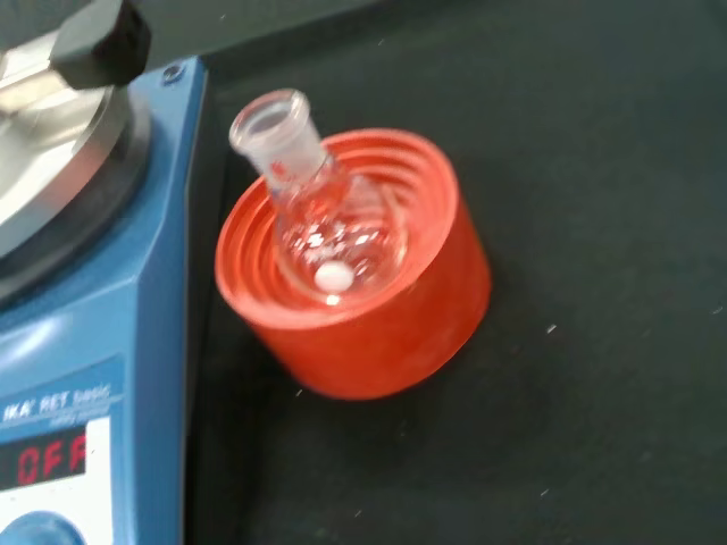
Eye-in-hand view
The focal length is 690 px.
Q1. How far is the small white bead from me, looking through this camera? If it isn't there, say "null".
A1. 24 cm.

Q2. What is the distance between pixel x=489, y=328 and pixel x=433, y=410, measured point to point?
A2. 4 cm.

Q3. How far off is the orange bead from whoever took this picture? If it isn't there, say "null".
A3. null

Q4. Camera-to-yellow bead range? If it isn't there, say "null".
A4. null

